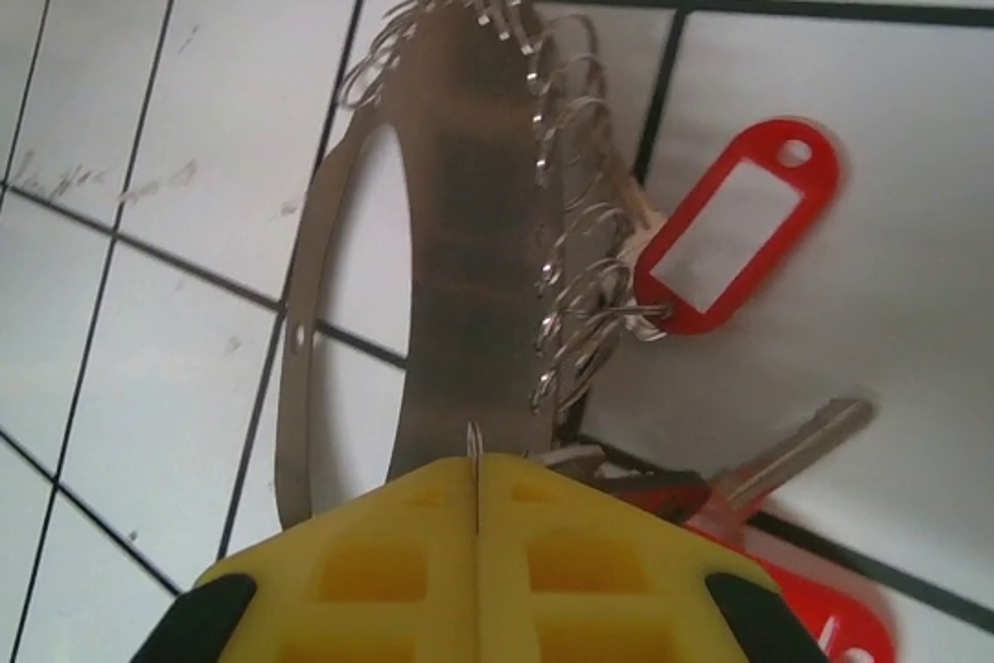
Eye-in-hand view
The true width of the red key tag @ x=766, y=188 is 23 millimetres.
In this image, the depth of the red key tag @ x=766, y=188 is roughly 146 millimetres.
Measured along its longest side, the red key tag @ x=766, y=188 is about 46 millimetres.
